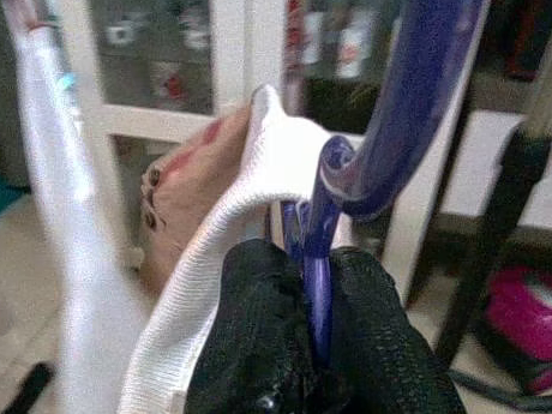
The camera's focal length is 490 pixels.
Operator: Is it the point at (239,232) or the point at (157,100) that's farther from the camera?
Robot: The more distant is the point at (157,100).
Operator: The point at (316,223) is how far from the camera?
Robot: I'd say 0.078m.
Operator: Tell me how far into the scene the point at (191,31) sits, measured from the camera.
Robot: That's 0.897m.
Operator: Estimate, in the real 3D scene, the distance from the point at (119,153) to the point at (325,265).
Robot: approx 0.988m
Operator: Estimate the extra distance from the camera to the point at (462,123) compared with the point at (325,265).
Robot: Something like 0.725m.
